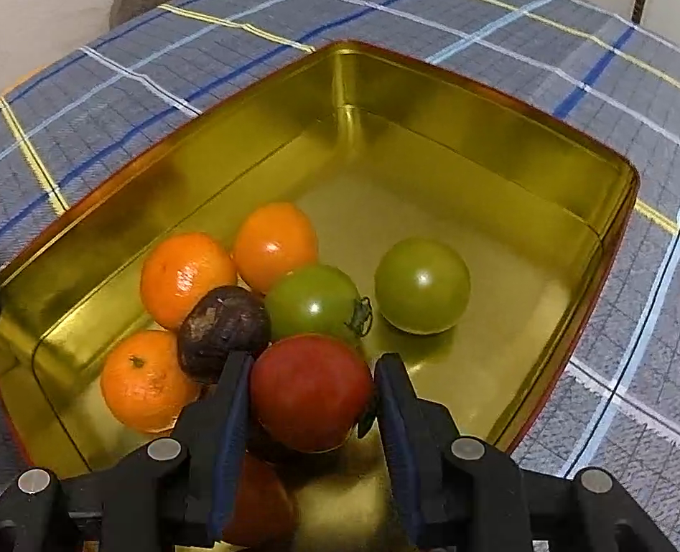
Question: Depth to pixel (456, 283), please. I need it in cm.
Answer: Approximately 15.2 centimetres.

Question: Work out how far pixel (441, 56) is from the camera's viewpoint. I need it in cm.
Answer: Approximately 30.1 centimetres.

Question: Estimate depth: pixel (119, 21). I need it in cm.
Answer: Approximately 118.9 centimetres.

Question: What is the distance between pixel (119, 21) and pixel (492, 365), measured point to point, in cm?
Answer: Approximately 159.0 centimetres.

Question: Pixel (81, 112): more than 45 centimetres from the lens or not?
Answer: No.

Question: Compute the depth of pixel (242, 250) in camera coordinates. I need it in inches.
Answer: Approximately 6.6 inches.

